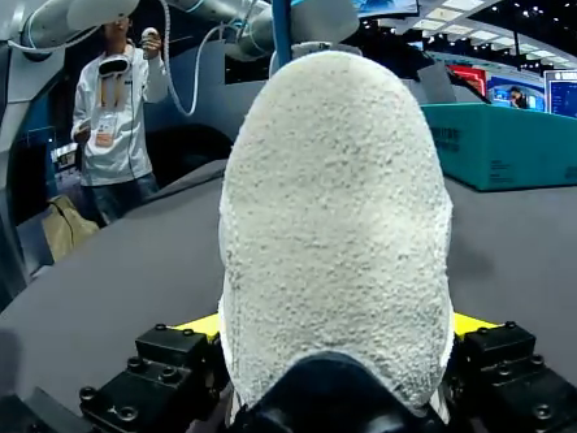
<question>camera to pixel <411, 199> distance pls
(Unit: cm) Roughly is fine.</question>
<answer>6 cm</answer>
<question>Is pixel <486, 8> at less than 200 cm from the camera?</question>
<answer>no</answer>
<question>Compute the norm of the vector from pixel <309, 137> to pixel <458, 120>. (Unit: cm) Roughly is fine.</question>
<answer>45 cm</answer>
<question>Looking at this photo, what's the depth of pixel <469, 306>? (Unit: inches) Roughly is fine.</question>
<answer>6 in</answer>
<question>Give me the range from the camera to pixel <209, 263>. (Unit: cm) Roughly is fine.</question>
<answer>25 cm</answer>
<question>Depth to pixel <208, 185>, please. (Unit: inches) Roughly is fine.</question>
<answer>23 in</answer>
